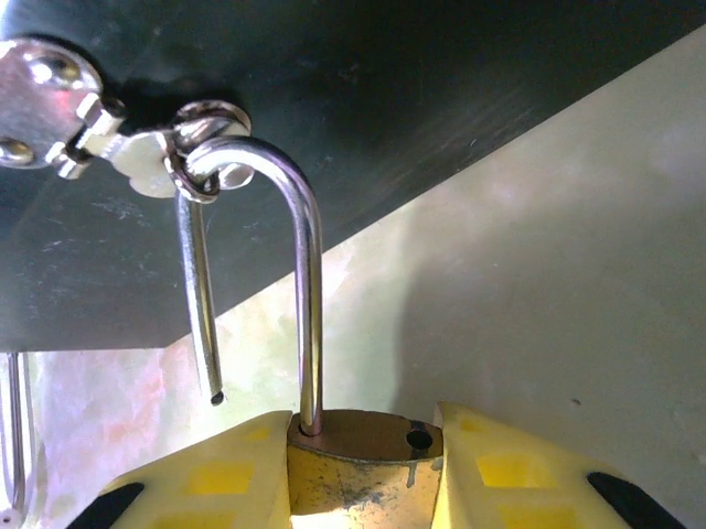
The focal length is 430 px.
Give me the depth of the padlock at column 363, row 439. (in centimetres) The photo places the padlock at column 363, row 439 at a depth of 8.0 centimeters.
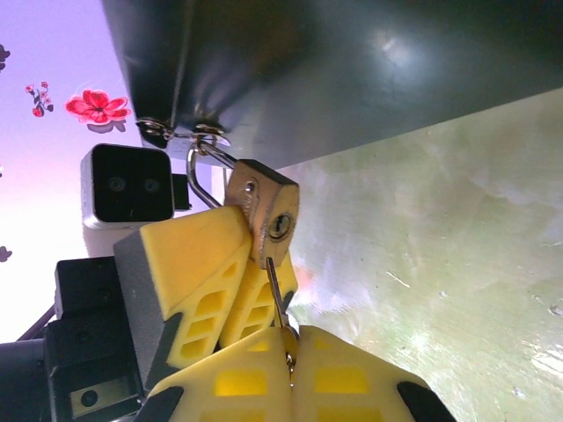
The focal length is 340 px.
Give me the depth of the padlock at column 261, row 204. (in centimetres) The photo places the padlock at column 261, row 204 at a depth of 10.7 centimeters.
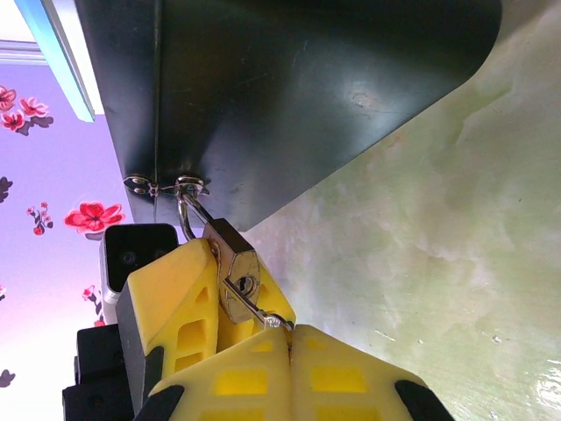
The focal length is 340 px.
Give me the depth of the padlock at column 235, row 270. (in centimetres) The photo places the padlock at column 235, row 270 at a depth of 11.1 centimeters.
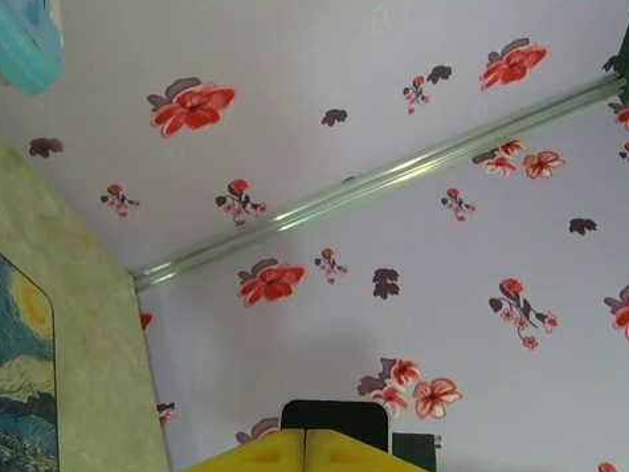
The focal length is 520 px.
Give me the depth of the spot at column 323, row 113. (in centimetres) The photo places the spot at column 323, row 113 at a depth of 80.5 centimeters.
